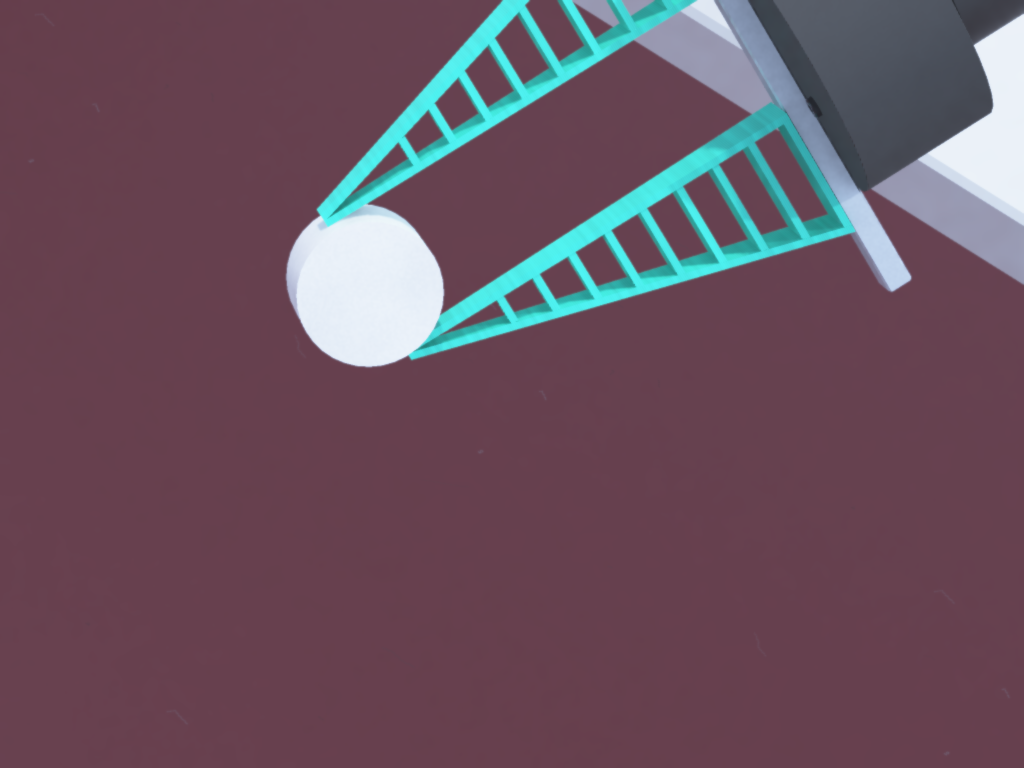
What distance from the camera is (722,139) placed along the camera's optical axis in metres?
0.897

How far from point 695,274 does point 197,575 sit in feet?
2.586

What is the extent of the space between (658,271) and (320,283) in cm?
7.9

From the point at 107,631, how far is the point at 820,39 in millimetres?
842

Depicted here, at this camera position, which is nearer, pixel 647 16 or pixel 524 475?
pixel 647 16

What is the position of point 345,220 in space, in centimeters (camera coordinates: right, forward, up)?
(-3.6, 88.0, 3.6)

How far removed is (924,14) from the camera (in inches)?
33.57

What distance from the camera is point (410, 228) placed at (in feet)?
2.910

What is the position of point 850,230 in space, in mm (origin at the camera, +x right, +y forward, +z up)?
(75, 896, 34)

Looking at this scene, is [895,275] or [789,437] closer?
[895,275]

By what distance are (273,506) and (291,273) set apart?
0.792 m

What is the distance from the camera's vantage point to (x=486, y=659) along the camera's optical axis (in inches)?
65.27

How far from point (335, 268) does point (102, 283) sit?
0.842 meters

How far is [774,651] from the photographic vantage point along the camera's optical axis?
167.6cm

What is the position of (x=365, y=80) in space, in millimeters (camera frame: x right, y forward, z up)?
(-64, 1765, 133)

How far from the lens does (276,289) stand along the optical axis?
171.7 cm

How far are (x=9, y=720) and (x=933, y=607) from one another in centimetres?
38.9

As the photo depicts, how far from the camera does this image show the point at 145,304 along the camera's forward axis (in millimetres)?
1706

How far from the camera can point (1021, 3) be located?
0.881m

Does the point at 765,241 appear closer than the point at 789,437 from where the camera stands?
Yes

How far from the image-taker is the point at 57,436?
1675mm
